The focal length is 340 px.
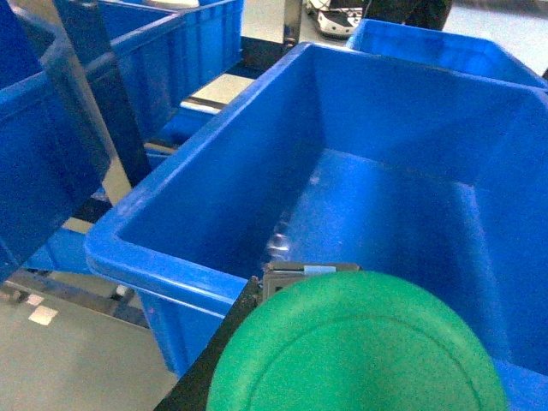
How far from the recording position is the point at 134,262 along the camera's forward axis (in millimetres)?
178

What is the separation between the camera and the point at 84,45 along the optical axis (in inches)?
9.80

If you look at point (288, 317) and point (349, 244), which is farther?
point (349, 244)

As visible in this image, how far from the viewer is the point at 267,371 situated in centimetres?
6.6

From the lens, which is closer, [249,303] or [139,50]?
[249,303]

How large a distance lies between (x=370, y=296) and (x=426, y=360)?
0.02 meters

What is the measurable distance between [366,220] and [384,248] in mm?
55

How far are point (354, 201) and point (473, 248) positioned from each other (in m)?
0.18

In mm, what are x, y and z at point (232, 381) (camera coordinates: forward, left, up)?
(67, 9, -33)

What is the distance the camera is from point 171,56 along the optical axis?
601 mm

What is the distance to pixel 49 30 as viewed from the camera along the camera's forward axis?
23.6cm

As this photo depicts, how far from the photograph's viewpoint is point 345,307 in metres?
0.07

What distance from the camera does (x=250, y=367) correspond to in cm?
6.7

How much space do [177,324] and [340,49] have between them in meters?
0.48

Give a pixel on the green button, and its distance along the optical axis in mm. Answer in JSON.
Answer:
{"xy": [355, 343], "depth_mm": 66}

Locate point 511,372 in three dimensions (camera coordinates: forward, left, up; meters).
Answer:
(0.156, -0.108, -0.074)

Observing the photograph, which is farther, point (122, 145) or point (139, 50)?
point (139, 50)

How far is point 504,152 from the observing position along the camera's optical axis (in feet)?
1.67
